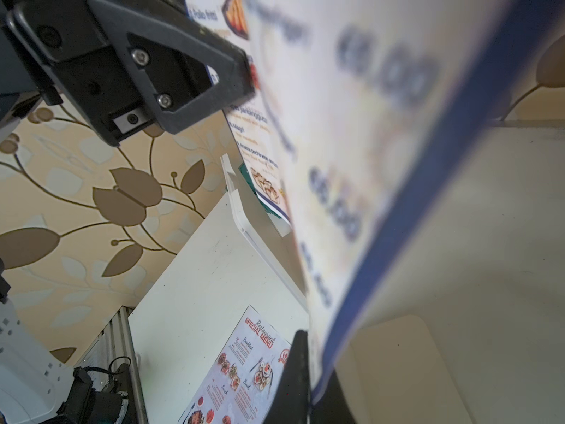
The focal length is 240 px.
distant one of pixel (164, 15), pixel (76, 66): Pixel (76, 66)
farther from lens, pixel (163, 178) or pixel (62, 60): Pixel (163, 178)
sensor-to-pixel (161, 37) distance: 11.6 centimetres
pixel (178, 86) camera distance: 14.7 centimetres
